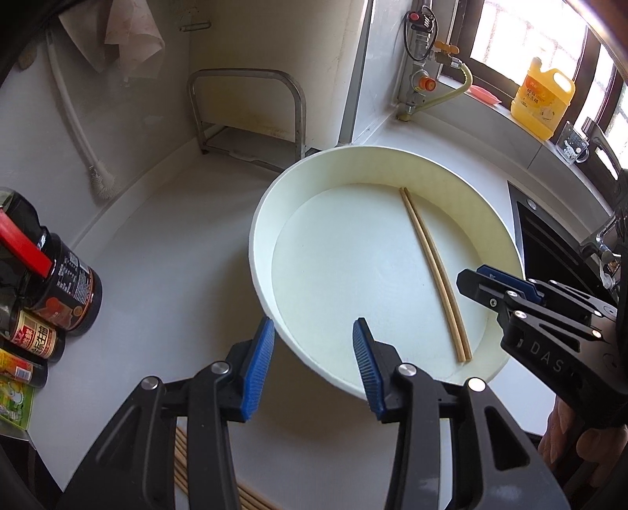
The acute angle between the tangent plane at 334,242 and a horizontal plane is 0°.
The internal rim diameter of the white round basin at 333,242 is 0.272 m.
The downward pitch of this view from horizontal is 57°.
